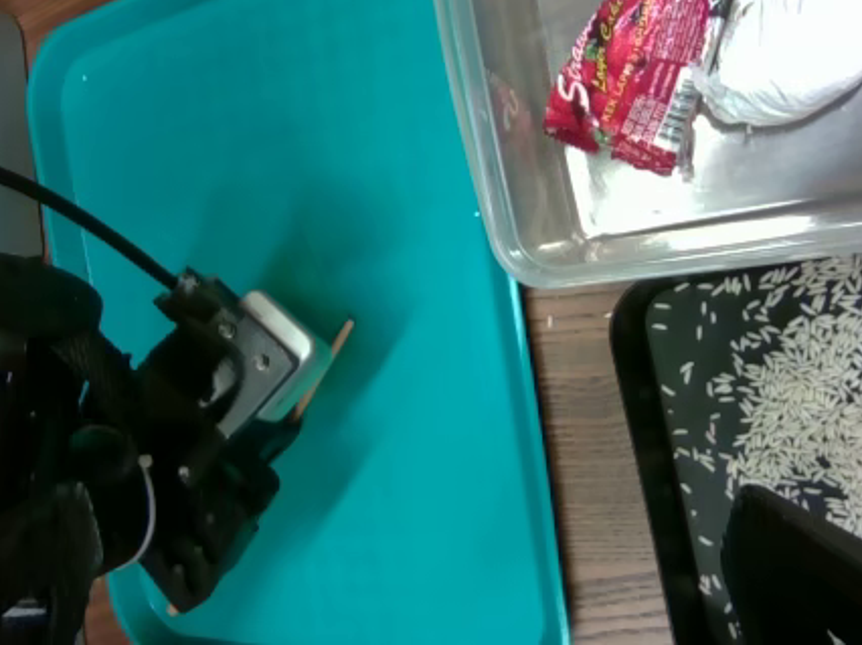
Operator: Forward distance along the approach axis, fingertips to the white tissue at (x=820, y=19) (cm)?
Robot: Approximately 16.8 cm.
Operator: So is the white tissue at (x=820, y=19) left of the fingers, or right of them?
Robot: Right!
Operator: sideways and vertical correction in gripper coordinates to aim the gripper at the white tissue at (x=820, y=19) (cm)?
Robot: Shift 14.0 cm right and 5.9 cm up.
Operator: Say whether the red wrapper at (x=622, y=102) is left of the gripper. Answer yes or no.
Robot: No.
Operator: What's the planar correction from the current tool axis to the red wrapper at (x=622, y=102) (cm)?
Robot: Go 8.8 cm right and 2.5 cm up.
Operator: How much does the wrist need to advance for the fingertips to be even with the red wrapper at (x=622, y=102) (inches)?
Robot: Roughly 8.1 in ahead of the tips.
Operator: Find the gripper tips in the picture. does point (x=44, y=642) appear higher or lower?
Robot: Point (x=44, y=642) is lower in the picture.
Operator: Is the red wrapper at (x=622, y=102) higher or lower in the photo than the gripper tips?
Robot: The red wrapper at (x=622, y=102) is higher in the photo.
